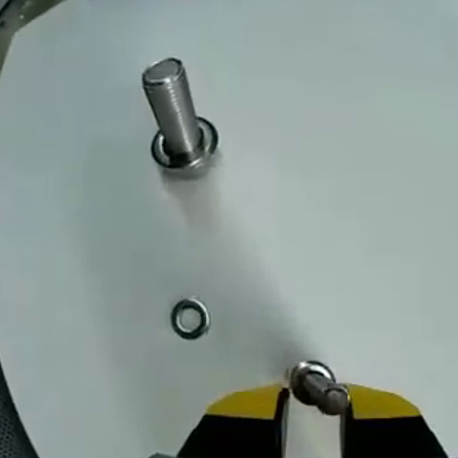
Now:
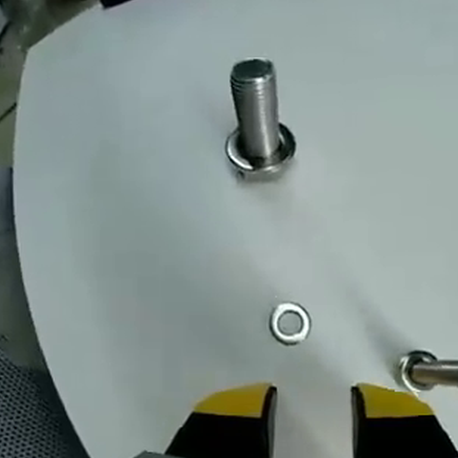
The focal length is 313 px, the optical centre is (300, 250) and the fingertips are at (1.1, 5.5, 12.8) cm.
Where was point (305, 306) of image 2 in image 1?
[207, 303]
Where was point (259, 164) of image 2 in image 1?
[183, 161]
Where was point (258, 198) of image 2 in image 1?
[180, 194]
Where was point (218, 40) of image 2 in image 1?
[191, 32]
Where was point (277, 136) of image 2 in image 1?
[197, 133]
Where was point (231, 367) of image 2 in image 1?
[142, 362]
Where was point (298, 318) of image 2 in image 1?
[198, 314]
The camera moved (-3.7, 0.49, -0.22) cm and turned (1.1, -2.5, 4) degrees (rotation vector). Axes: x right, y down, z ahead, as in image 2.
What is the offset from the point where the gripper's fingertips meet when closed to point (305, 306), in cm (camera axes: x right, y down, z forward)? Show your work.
Same point in image 1: (207, 303)
Lens distortion: small
Corrected for the turn = (207, 303) rotated by (-1.1, 2.5, -4) degrees = (225, 314)
Shift in x = 225 - 305 = -80 px
Pixels from centre = 225 - 300 = -75 px
Depth = (focal length * move right - pixels from centre * move ahead) / shift = (313 * (-3.7) - (-75) * (-0.22)) / (-80) = (-1158.1 - 16.5) / (-80) = -1174.6 / (-80) = 14.7 cm
Right of the camera = (x - centre x) * depth / focal length = (305 - 300) * 14.7 / 313 = 0.2 cm
Down from the camera = (y - centre y) * depth / focal length = (306 - 250) * 14.7 / 313 = 2.6 cm
From the fingertips = (right, down, depth) - fingertips = (0.2, 2.6, 14.7) - (1.1, 5.5, 12.8) = (-0.9, -2.9, 1.9) cm
Between the fingers? no
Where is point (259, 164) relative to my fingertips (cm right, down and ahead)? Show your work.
Same point in image 1: (183, 161)
Lens distortion: too large to triangulate
Depth ~ 15.3 cm
Right of the camera ~ -2.1 cm
Down from the camera ~ -4.4 cm
From the fingertips = (right, down, depth) - fingertips = (-2.1, -4.4, 15.3) - (1.1, 5.5, 12.8) = (-3.2, -9.9, 2.5) cm
Between the fingers? no
